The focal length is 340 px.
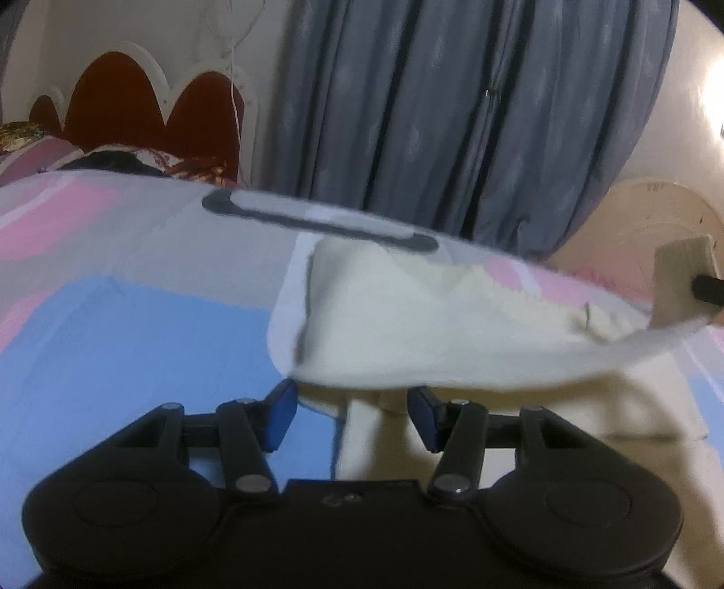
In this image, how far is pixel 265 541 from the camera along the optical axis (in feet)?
0.151

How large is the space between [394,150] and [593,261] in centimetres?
98.8

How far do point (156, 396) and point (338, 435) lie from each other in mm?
89

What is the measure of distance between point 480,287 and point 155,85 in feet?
4.515

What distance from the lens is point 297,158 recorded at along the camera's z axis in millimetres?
1060

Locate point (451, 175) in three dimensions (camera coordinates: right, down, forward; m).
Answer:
(0.349, -0.488, 1.103)

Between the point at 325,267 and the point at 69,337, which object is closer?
the point at 69,337

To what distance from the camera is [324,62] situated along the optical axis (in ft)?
2.817

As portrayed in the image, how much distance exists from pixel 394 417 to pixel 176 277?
0.543ft

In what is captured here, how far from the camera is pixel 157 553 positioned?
0.038 m

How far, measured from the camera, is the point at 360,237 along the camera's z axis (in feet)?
0.998

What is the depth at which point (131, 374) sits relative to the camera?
14.1 cm

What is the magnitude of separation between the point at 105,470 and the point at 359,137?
1.124m

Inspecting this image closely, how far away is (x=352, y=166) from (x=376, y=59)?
0.385 m

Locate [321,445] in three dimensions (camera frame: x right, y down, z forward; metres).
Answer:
(-0.014, 0.057, 0.137)

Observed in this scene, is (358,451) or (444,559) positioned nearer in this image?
(444,559)

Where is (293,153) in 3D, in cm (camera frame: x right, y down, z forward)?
(-20.8, -54.0, 105.1)

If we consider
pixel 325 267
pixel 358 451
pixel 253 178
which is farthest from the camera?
pixel 253 178

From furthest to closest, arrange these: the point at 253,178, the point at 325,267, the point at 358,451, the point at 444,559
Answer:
the point at 253,178 > the point at 325,267 > the point at 358,451 > the point at 444,559

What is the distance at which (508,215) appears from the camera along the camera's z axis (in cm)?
108.9

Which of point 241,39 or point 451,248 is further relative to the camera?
point 241,39

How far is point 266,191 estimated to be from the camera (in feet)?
3.756

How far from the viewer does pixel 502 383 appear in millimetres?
158
